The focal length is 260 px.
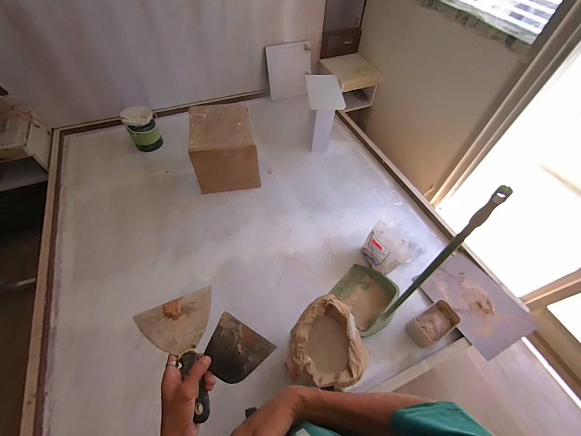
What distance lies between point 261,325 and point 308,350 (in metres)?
0.24

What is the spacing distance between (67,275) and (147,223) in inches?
15.29

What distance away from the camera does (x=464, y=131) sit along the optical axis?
1.53 m

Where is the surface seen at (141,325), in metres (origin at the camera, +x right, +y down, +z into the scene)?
(-0.270, 0.195, 0.479)

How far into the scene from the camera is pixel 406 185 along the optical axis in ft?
5.05

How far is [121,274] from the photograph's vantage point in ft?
3.84

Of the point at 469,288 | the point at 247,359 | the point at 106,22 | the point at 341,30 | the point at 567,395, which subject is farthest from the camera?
the point at 341,30

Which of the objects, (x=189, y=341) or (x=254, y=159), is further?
(x=254, y=159)

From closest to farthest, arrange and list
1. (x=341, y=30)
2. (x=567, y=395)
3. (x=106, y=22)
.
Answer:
(x=567, y=395), (x=106, y=22), (x=341, y=30)

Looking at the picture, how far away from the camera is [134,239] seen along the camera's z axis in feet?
4.24

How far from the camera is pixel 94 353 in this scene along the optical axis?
988mm

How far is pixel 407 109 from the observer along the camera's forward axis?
1915mm

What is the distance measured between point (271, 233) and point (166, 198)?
0.62 metres

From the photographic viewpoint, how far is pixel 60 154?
161.4 cm

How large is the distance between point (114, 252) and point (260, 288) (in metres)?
0.70

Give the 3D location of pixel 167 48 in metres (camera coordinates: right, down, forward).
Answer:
(-0.811, -1.114, 1.743)

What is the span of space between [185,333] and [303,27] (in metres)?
2.11

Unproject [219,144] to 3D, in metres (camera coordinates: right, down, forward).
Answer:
(-0.345, -0.356, 1.280)

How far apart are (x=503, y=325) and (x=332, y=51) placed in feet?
6.90

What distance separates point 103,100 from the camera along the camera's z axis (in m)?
1.75

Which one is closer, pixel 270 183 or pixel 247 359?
pixel 247 359

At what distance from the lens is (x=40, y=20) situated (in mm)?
1420

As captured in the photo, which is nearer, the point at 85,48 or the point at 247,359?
the point at 247,359
